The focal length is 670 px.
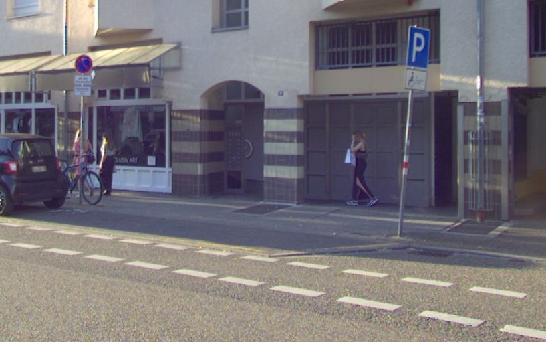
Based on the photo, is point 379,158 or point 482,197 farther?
point 379,158

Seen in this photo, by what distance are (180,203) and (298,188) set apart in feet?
8.80

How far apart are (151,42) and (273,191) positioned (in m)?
4.95

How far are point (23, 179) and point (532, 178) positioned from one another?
36.8ft

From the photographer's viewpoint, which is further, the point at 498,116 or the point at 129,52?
the point at 129,52

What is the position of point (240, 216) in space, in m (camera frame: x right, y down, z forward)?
(-0.67, 0.86, 13.19)

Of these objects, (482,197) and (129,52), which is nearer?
(482,197)

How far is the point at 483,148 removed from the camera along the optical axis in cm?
1254

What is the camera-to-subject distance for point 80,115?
17.4 m

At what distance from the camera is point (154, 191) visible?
54.2 feet

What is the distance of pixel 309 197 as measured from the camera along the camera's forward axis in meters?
15.8

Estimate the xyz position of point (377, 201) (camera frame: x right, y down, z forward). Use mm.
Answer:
(2085, 592, 14466)

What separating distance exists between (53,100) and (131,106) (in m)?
2.68

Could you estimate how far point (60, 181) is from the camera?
13219 mm

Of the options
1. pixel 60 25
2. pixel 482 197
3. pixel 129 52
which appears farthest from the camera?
pixel 60 25

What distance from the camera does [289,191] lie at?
14.6 m

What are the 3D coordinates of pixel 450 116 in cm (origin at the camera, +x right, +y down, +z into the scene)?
(374, -117, 1533)

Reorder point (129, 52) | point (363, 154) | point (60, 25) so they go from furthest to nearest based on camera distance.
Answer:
point (60, 25) > point (129, 52) > point (363, 154)

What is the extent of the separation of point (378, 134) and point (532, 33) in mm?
3759

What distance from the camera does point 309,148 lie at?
15.8 metres

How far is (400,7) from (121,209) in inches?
266

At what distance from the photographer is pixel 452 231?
1156 cm

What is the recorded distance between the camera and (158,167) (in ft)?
54.2
